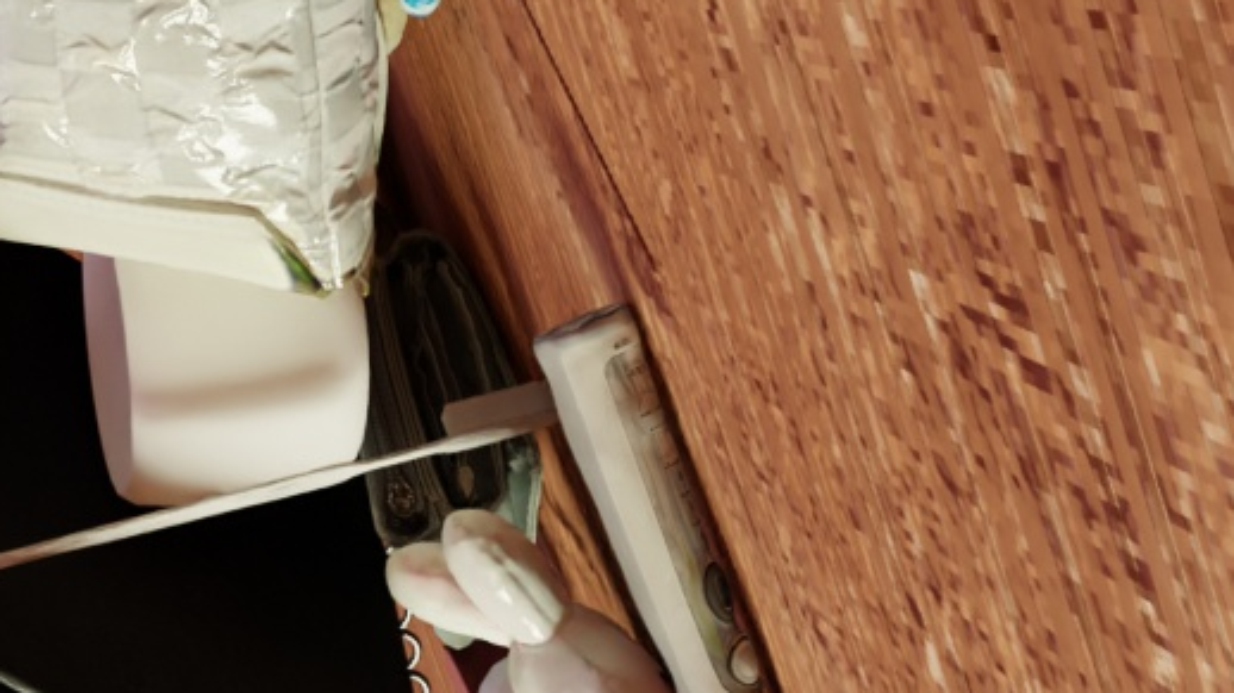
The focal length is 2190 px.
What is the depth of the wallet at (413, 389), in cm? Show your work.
Endpoints: (434, 233), (434, 542)
True span ≈ 9.8 cm
Span in pixels = 542 − 233 = 309 px
Distance = focal length × true span ÷ span in pixels = 2190 × 9.8 ÷ 309 = 69.5 cm
